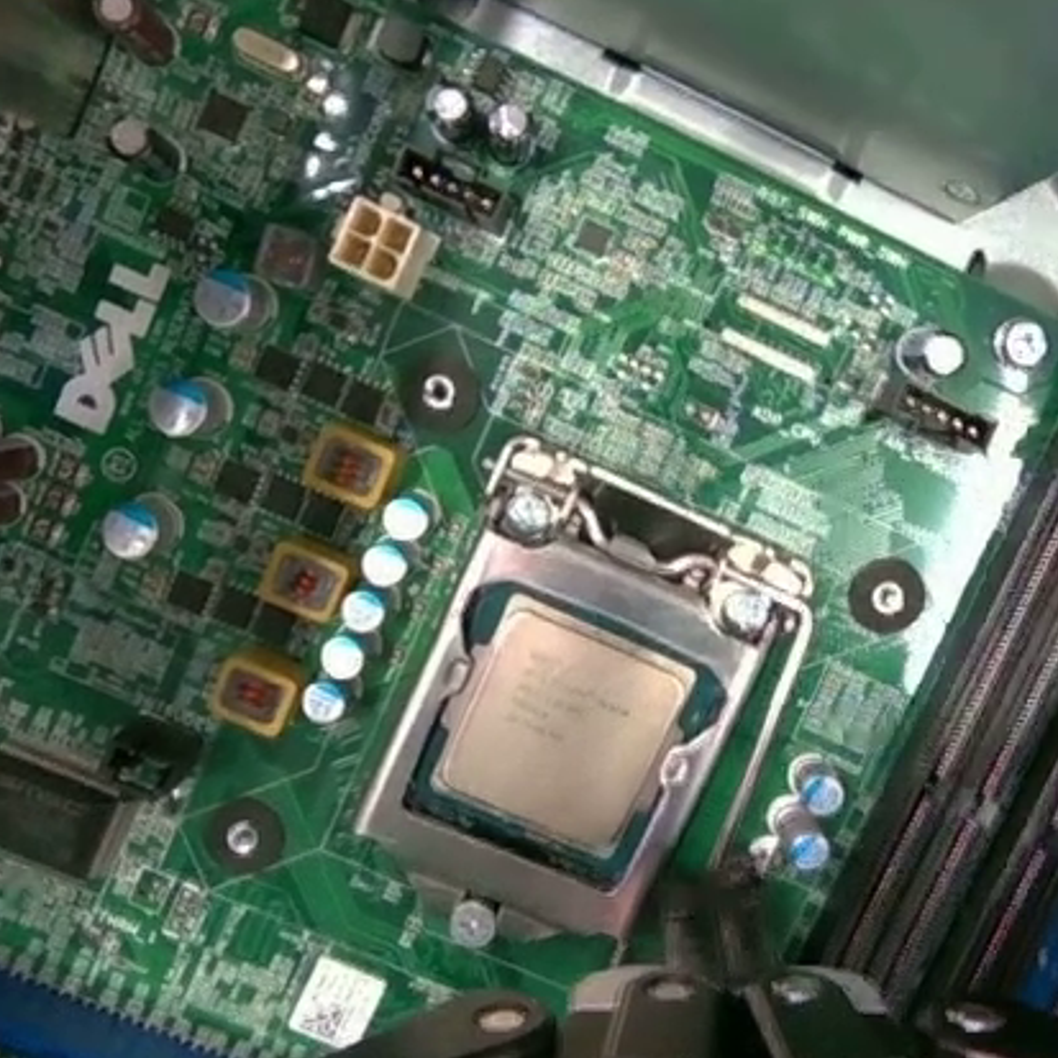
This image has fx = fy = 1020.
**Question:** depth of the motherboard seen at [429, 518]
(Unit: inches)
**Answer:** Depth: 6.0 inches.

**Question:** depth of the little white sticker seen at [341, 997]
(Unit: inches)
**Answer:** Depth: 6.3 inches.

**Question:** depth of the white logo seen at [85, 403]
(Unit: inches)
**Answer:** Depth: 5.9 inches.

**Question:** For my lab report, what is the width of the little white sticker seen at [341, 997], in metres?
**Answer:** 0.012 metres, roughly.

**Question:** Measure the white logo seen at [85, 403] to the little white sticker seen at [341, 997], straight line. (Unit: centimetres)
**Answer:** Somewhere around 10.0 centimetres.

